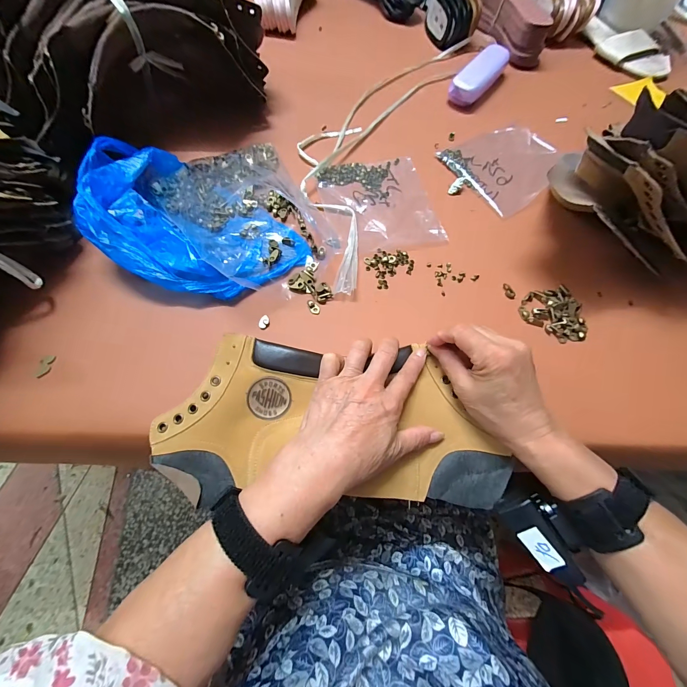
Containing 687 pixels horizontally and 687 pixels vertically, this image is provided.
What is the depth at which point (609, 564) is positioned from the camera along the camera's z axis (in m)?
0.221

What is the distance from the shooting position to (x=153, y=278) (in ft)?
1.036

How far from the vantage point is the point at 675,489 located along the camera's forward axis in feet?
2.009

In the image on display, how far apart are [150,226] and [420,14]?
67.4 centimetres

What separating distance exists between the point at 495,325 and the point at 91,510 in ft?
4.180

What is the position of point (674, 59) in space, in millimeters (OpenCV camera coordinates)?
(592, -508, 557)

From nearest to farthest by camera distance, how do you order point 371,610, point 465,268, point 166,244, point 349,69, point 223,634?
point 223,634 < point 371,610 < point 166,244 < point 465,268 < point 349,69

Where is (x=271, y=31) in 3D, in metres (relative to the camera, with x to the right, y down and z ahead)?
(-0.126, -0.546, 0.546)

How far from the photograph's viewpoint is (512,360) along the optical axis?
0.793 ft

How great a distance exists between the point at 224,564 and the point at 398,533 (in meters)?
0.276

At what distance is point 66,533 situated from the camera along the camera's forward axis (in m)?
0.967

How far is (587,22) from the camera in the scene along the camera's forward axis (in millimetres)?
544

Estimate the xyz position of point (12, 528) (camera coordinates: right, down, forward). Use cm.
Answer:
(-102.2, 57.0, 96.1)

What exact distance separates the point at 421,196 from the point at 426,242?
7.9cm

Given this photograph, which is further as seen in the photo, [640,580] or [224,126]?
[224,126]

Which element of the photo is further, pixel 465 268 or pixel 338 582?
pixel 465 268

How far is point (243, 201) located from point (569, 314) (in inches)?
16.04

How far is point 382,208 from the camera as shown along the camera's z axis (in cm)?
40.3

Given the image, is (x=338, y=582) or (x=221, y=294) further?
(x=221, y=294)

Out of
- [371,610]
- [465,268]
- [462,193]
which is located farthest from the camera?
[462,193]

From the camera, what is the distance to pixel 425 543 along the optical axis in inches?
14.70

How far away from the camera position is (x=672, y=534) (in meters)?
0.211

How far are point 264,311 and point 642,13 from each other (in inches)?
34.49
